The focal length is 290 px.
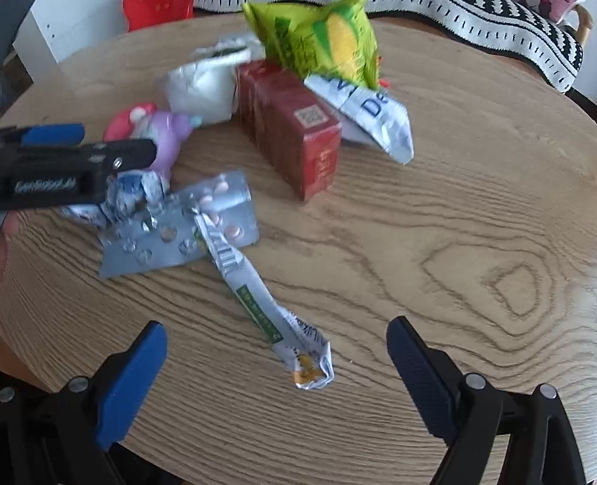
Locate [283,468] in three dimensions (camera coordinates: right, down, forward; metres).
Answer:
(-0.005, 0.111, 0.111)

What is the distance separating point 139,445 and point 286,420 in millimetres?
85

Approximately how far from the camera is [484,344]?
0.135 m

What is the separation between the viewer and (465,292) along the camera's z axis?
0.493ft

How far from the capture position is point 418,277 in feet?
0.512

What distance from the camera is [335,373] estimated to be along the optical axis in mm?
134

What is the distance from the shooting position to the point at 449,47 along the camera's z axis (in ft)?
0.991

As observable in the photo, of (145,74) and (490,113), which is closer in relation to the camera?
(490,113)

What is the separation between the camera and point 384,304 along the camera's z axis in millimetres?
150

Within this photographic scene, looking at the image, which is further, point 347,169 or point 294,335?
point 347,169

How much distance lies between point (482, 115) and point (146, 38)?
0.520 m

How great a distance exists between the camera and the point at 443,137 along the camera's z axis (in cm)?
21.0

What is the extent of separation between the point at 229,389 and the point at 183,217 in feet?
0.336

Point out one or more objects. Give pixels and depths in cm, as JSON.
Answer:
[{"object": "red carton", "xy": [295, 134], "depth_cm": 13.8}, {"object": "green corn-snack bag", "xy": [324, 39], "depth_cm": 13.9}, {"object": "twisted paper wrapper", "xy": [271, 308], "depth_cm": 13.6}, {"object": "silver blister pack", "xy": [181, 229], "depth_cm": 16.5}]

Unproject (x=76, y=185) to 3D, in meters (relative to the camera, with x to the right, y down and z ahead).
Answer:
(-0.096, -0.025, 0.098)

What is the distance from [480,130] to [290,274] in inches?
8.60

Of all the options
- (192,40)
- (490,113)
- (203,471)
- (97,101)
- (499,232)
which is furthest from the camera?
(192,40)

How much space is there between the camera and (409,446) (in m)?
0.113
